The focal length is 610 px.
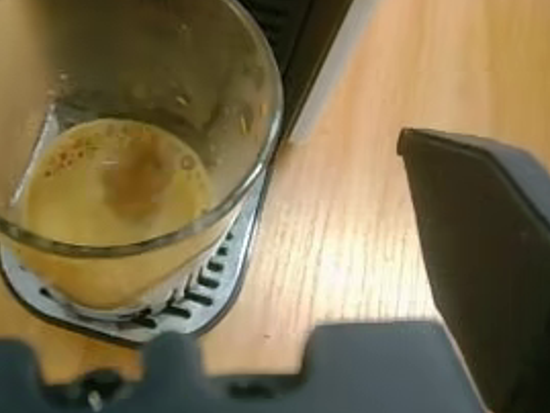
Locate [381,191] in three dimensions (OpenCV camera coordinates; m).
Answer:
(0.041, -0.006, 0.250)

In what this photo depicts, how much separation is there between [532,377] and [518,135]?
0.654ft

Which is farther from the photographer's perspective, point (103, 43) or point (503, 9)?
point (503, 9)

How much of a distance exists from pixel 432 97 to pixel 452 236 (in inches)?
6.79

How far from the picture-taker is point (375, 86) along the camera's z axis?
0.268 metres

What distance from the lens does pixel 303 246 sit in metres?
0.235

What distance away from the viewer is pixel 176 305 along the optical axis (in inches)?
7.48

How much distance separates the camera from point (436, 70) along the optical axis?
0.278m

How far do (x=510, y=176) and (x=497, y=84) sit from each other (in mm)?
198

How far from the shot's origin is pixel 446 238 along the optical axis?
11.2 centimetres

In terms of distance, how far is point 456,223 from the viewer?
109mm

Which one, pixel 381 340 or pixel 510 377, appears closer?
pixel 381 340

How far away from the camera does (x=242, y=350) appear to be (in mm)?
215

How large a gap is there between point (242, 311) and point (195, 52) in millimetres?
102

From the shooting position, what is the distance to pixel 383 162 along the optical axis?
0.255 m

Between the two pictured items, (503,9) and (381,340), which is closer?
(381,340)

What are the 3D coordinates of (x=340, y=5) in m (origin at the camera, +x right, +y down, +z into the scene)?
(0.015, -0.046, 0.144)

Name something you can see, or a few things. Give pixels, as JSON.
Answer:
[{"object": "glass", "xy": [103, 119]}]
